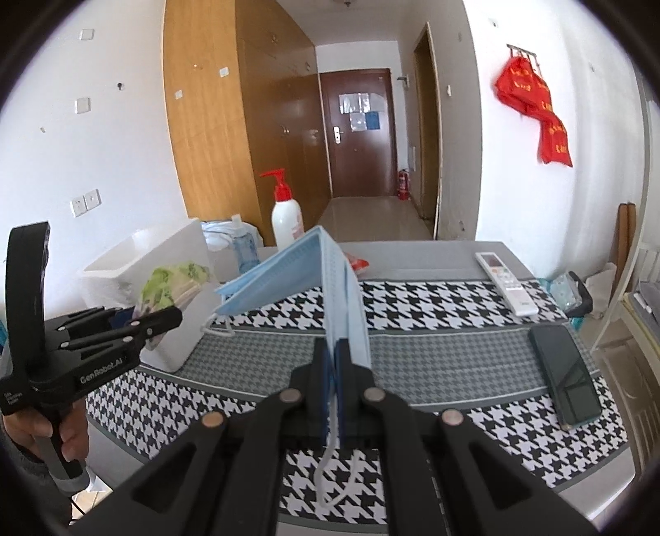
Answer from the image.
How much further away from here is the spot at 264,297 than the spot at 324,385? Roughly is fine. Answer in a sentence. The spot at 264,297 is more remote from the camera than the spot at 324,385 by 96mm.
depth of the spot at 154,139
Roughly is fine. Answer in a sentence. The camera sees the spot at 154,139 at a depth of 1097mm.
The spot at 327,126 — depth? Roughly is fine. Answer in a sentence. The image puts the spot at 327,126 at a depth of 3246mm.
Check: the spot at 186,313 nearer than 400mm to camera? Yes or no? yes
